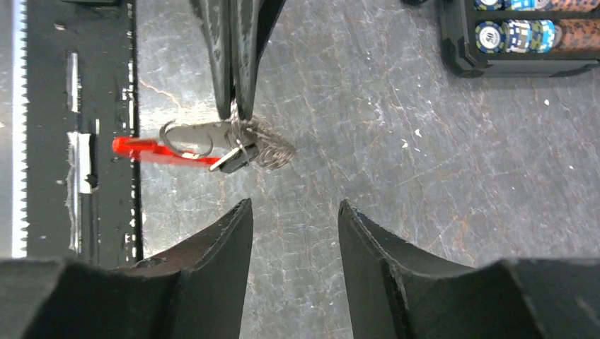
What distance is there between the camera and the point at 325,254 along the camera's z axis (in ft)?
1.237

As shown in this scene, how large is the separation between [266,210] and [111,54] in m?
0.263

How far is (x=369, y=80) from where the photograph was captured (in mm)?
401

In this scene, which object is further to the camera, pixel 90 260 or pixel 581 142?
pixel 581 142

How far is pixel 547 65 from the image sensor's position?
0.384 m

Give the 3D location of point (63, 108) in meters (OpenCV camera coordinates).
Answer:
(-0.272, -0.072, 0.350)

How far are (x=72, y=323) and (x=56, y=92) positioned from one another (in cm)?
41.8

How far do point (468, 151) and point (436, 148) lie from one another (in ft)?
0.152

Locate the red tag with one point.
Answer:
(151, 150)

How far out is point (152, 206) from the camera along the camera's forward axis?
0.357 m

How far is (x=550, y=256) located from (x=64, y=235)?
2.009 feet

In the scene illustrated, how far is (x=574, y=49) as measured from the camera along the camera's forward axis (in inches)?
14.82

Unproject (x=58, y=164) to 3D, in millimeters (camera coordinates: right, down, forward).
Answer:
(-273, -7, 345)

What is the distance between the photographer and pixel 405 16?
0.414 m

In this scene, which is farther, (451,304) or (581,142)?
(581,142)

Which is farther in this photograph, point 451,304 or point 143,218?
point 143,218

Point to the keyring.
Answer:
(260,145)

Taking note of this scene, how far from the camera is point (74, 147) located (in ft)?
1.143

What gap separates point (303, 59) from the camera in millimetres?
392
